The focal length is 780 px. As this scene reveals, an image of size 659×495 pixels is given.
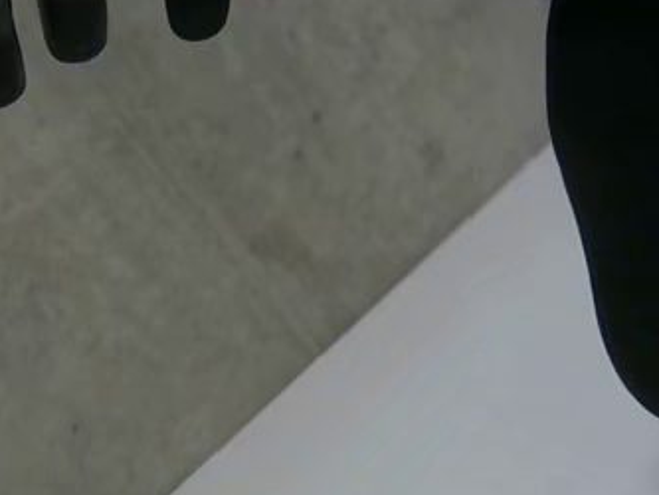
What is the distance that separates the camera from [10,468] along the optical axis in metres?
0.592

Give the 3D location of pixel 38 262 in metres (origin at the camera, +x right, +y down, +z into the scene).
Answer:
(-0.238, 0.011, 0.614)

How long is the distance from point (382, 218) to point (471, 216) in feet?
0.314

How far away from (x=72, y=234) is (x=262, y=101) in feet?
0.679

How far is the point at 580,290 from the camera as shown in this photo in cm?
50.1

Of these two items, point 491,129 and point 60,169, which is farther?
point 491,129

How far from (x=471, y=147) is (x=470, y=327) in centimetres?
28.7

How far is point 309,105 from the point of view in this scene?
0.726 metres

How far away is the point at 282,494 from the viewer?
50.6cm

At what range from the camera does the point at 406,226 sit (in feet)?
2.492

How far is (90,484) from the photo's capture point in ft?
2.028

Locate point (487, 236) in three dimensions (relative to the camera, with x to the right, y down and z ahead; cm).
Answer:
(13.4, -0.8, 70.0)

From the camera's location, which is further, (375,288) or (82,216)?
(375,288)

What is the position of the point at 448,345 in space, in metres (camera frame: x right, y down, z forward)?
(0.081, 0.069, 0.551)

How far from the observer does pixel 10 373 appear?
0.598m

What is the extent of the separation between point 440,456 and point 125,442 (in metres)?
0.313

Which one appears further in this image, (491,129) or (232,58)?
(491,129)

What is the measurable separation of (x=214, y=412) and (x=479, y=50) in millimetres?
435

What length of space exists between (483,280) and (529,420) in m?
0.218

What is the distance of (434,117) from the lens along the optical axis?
0.779 metres

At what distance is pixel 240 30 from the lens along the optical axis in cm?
70.2
